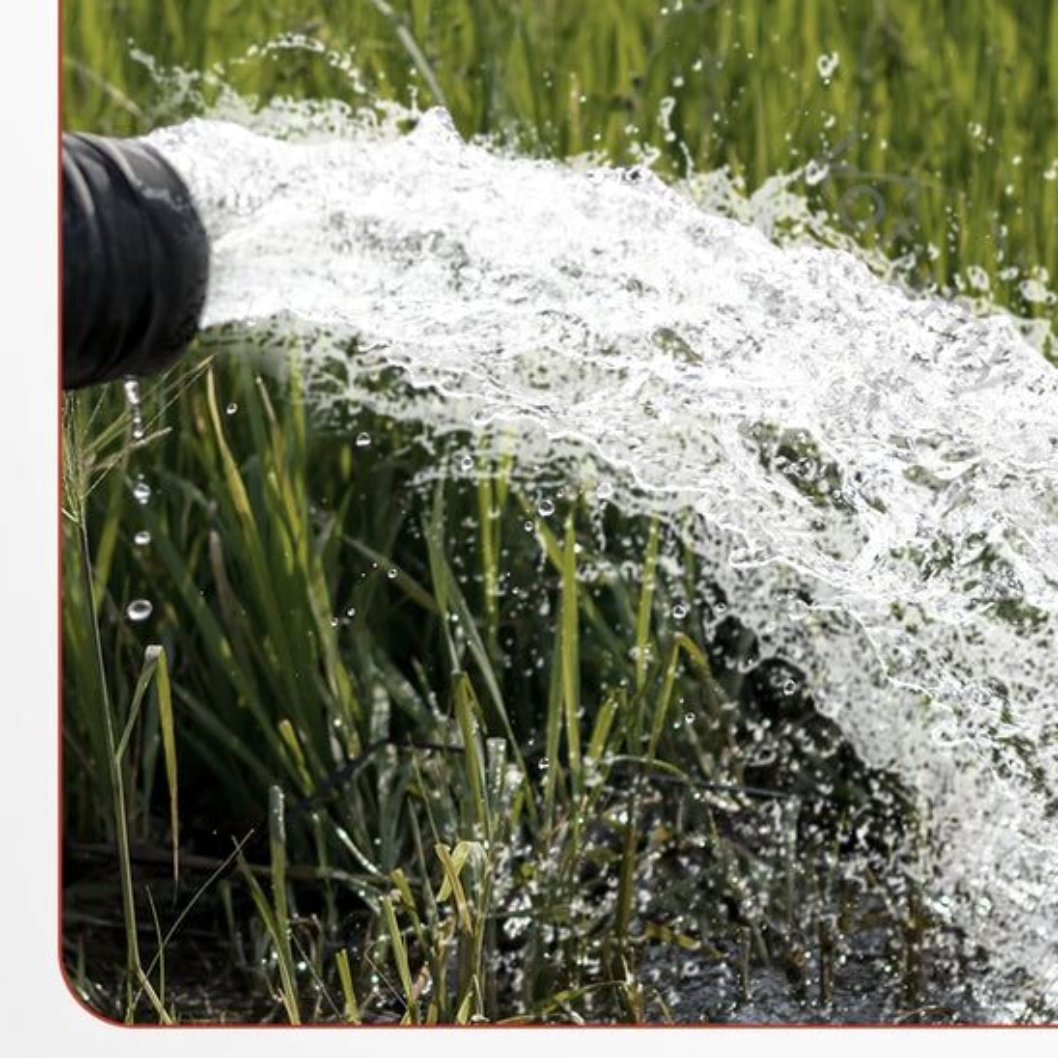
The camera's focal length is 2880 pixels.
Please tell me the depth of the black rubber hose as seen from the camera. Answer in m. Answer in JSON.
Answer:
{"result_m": 1.95}
